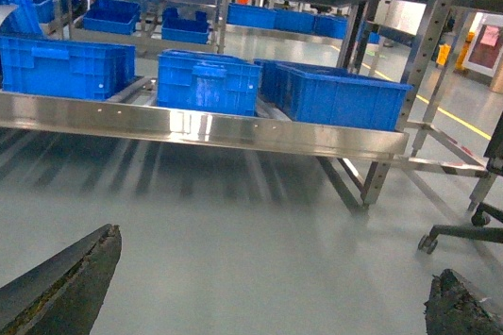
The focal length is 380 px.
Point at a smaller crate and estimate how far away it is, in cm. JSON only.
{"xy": [38, 67], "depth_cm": 117.8}
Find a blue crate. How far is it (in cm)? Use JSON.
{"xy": [338, 98], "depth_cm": 121.1}
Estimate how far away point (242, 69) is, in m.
1.167
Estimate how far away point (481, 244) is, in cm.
141.1
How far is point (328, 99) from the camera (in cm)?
121.1
